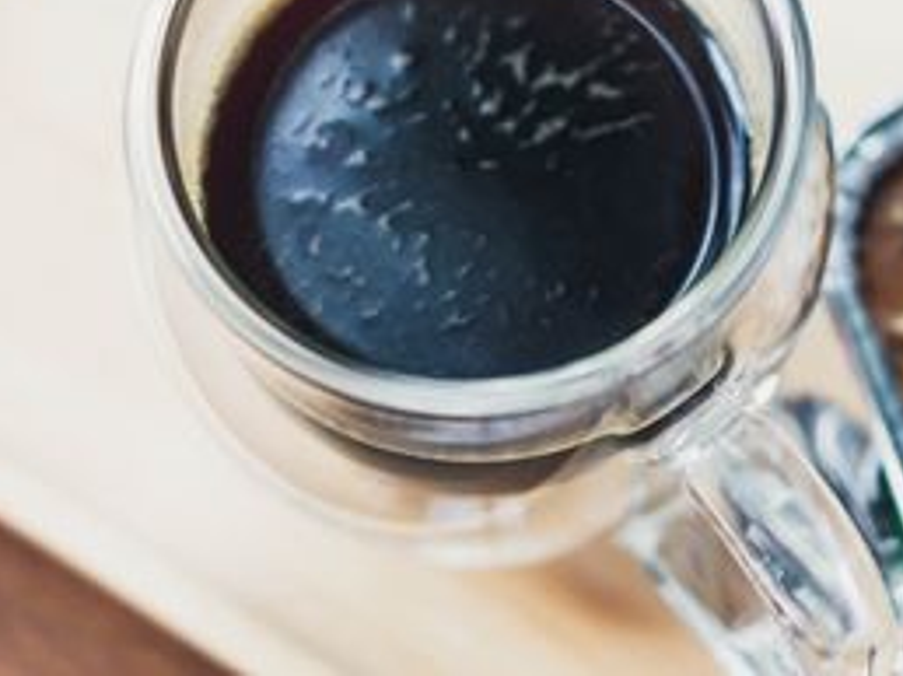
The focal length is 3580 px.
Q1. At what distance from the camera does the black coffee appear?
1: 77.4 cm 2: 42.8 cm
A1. 2

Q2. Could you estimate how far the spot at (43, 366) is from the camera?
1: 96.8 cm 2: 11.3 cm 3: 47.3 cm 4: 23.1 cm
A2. 3

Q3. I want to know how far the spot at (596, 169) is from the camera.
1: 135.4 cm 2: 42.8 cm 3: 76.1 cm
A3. 2

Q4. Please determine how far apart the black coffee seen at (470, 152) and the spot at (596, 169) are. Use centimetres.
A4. 1.5 cm

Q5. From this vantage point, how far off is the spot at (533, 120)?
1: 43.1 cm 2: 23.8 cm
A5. 1

